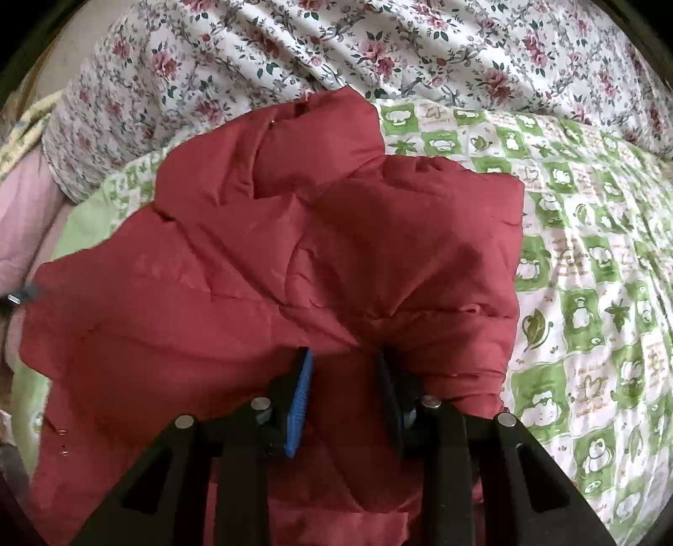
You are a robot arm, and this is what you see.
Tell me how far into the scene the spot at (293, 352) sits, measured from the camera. 119 mm.
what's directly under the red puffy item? It's on a green and white patterned fabric.
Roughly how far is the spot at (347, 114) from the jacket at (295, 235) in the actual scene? 131 mm.
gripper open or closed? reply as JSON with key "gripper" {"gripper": "open"}
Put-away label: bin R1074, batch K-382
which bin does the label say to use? R1074
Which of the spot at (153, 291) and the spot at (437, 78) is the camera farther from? The spot at (437, 78).
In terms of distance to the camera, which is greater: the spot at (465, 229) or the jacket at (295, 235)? The jacket at (295, 235).
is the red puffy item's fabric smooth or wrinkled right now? wrinkled
